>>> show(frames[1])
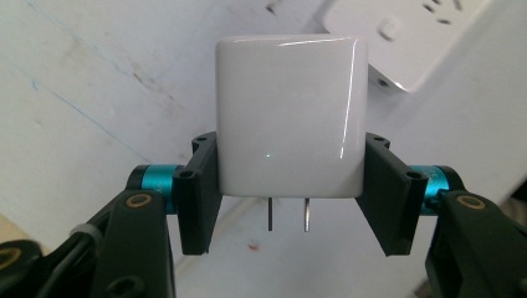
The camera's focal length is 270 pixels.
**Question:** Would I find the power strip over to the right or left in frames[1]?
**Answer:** right

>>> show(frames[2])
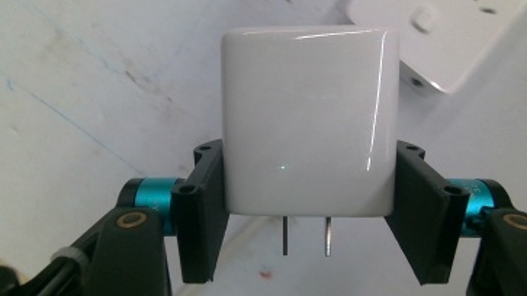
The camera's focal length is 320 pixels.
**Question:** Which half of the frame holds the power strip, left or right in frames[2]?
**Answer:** right

